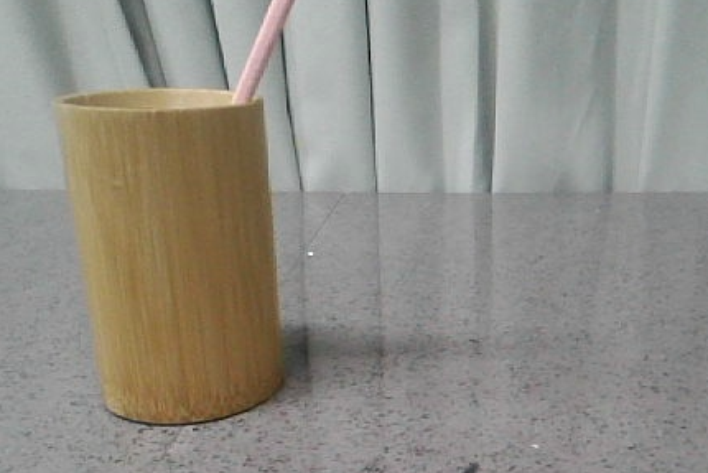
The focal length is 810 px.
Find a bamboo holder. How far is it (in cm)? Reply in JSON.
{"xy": [167, 163], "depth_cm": 30.5}
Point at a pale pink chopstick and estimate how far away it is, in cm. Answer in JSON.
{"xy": [247, 79], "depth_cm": 32.4}
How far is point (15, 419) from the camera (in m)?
0.353
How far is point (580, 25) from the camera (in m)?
0.698
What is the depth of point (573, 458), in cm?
31.7
